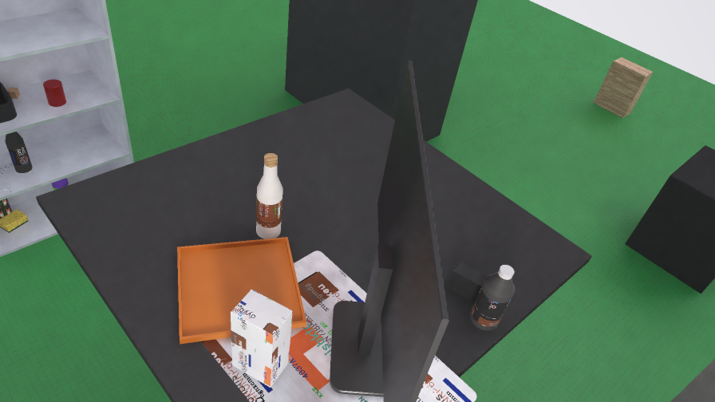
The monitor at 396,279 is it farther from camera than point 477,200? (yes/no)

no

How far back from the lens is the bottle at 269,200 (m)?

1.24

Along the viewing direction, how far away is the box at 260,336 (m)?

0.95

Range to point 221,295 (m)?

1.18

